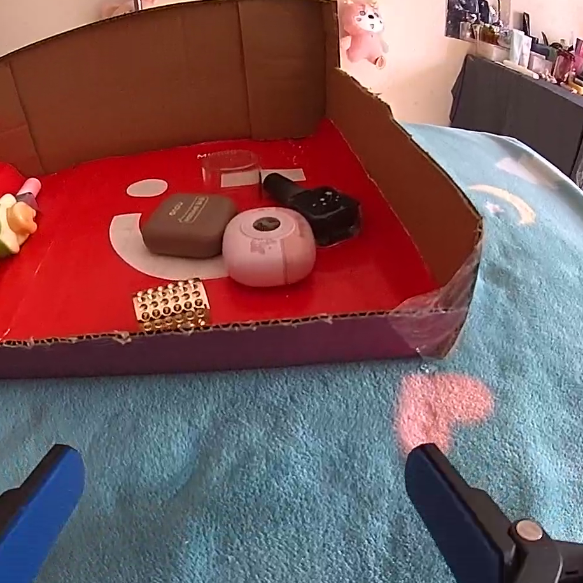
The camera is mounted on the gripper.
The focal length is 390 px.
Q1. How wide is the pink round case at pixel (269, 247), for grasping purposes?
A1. 1.8 inches

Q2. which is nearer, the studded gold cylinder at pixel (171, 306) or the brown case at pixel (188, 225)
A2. the studded gold cylinder

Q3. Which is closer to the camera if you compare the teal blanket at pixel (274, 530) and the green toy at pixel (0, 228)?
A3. the teal blanket

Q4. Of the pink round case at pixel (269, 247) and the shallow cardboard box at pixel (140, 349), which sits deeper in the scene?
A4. the pink round case

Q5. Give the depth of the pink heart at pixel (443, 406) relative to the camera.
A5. 5.6 inches

